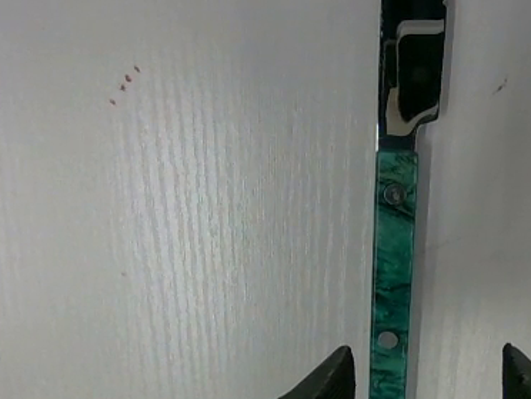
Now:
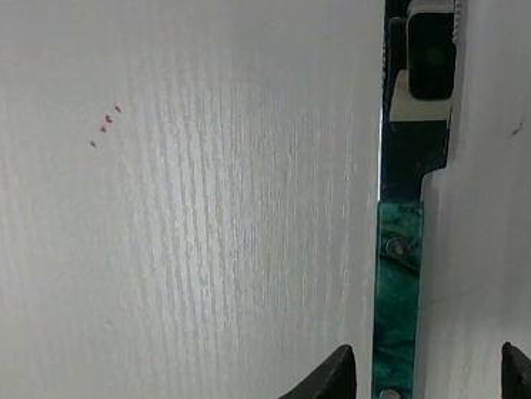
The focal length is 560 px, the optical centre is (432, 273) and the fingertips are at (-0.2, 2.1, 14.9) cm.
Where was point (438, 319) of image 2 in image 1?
[432, 265]
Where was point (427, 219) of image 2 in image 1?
[421, 169]
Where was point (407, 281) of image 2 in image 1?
[403, 226]
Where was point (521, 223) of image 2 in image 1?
[506, 174]
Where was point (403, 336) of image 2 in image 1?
[399, 280]
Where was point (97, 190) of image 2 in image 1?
[115, 146]
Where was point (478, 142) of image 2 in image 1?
[467, 97]
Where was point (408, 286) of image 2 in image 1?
[405, 231]
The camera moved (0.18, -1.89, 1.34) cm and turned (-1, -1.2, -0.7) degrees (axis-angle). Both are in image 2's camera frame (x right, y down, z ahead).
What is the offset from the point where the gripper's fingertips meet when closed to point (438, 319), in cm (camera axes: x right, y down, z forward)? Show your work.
Same point in image 1: (432, 265)
Lens distortion: small
Corrected for the turn = (432, 265) rotated by (1, 1.2, 0.7) degrees = (444, 255)
Parallax in y = 255 − 319 = -64 px
Pixels from centre = 255 − 273 = -18 px
Depth = (focal length × move down − pixels from centre × move ahead) / parallax = (560 × (-1.89) − (-18) × 1.34) / (-64) = (-1058.4 − (-24.12)) / (-64) = -1034.28 / (-64) = 16.2 cm
Right of the camera = (x − centre x) × depth / focal length = (438 − 432) × 16.2 / 560 = 0.2 cm
Down from the camera = (y − centre y) × depth / focal length = (319 − 273) × 16.2 / 560 = 1.3 cm
From the fingertips = (right, down, depth) − fingertips = (0.2, 1.3, 16.2) − (-0.2, 2.1, 14.9) = (0.4, -0.8, 1.3) cm
Between the fingers? maybe
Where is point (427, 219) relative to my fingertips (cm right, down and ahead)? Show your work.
Same point in image 1: (421, 169)
Lens distortion: small
Corrected for the turn = (421, 169) rotated by (1, 1.2, 0.7) degrees = (434, 159)
Parallax in y = 159 − 219 = -60 px
Pixels from centre = 159 − 273 = -114 px
Depth = (focal length × move down − pixels from centre × move ahead) / parallax = (560 × (-1.89) − (-114) × 1.34) / (-60) = (-1058.4 − (-152.76)) / (-60) = -905.64 / (-60) = 15.1 cm
Right of the camera = (x − centre x) × depth / focal length = (427 − 432) × 15.1 / 560 = -0.1 cm
Down from the camera = (y − centre y) × depth / focal length = (219 − 273) × 15.1 / 560 = -1.5 cm
From the fingertips = (right, down, depth) − fingertips = (-0.1, -1.5, 15.1) − (-0.2, 2.1, 14.9) = (0.1, -3.6, 0.2) cm
Between the fingers? no
